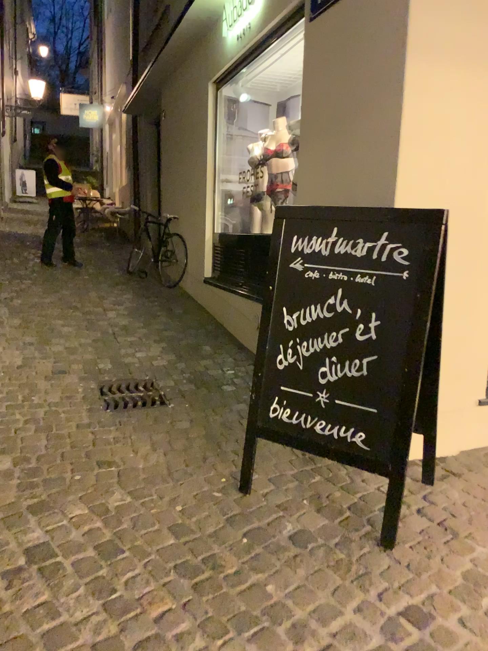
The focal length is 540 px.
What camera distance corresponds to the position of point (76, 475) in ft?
7.77

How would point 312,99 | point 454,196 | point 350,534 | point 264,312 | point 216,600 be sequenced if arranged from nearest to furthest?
point 216,600, point 350,534, point 264,312, point 454,196, point 312,99

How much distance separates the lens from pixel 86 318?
4.88m

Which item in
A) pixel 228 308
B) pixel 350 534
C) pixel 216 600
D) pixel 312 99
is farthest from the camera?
pixel 228 308

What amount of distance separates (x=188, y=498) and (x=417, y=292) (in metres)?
1.24

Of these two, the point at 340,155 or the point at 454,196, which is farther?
the point at 340,155

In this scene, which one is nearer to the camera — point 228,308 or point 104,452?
point 104,452

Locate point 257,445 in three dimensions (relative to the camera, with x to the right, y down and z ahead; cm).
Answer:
(7, 63, 269)

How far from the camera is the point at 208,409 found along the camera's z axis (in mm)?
3154

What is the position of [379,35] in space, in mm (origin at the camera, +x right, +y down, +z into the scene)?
(627, -1306, 2492)

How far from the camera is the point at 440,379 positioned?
8.96 feet

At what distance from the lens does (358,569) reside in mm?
1859

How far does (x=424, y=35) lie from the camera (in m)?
2.38

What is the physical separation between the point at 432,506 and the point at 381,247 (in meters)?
1.11

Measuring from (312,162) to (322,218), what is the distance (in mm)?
1053

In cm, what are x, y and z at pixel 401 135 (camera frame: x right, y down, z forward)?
(71, -83, 243)

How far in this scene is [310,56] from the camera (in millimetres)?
3059

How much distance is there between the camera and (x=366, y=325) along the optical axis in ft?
6.76

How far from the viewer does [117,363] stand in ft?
12.6

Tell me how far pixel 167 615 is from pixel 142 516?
0.52m

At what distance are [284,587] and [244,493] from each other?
569 millimetres

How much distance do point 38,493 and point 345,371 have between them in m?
1.35

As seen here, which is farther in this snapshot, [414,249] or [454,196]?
[454,196]
